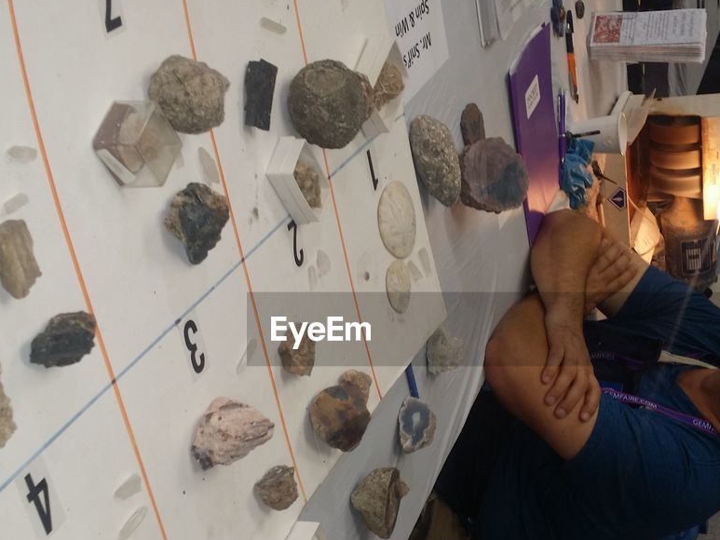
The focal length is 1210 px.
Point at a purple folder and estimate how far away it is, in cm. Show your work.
Position in the image: (535, 124)
Edge pixels: (532, 243), (535, 31)
Apparent size = √((535 − 532)² + (243 − 31)²) = 212 px
True size ≈ 29.3 cm
Depth = focal length × true size / apparent size = 1210 × 29.3 / 212 = 167.2 cm
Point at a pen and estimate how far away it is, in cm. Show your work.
Position in the image: (571, 54)
Edge pixels: (569, 10), (576, 102)
Apparent size = √((576 − 569)² + (102 − 10)²) = 92 px
True size ≈ 14.2 cm
Depth = focal length × true size / apparent size = 1210 × 14.2 / 92 = 186.8 cm
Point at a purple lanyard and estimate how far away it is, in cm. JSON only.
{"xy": [664, 411], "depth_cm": 167.7}
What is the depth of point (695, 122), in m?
2.455
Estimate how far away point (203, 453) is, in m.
0.970
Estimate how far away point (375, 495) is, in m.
1.180
